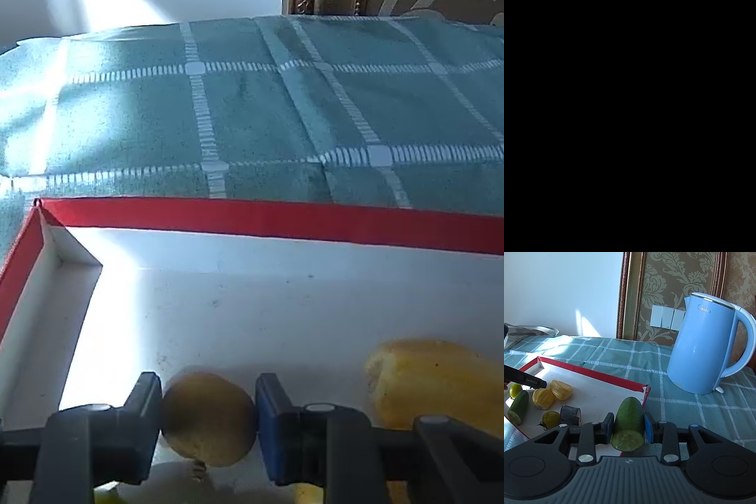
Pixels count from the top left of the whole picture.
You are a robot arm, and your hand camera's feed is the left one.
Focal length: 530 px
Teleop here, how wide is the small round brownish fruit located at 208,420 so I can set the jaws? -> The breadth of the small round brownish fruit located at 208,420 is about 2.7 cm.
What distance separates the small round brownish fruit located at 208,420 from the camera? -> Measured from the camera, the small round brownish fruit located at 208,420 is 13.9 cm away.
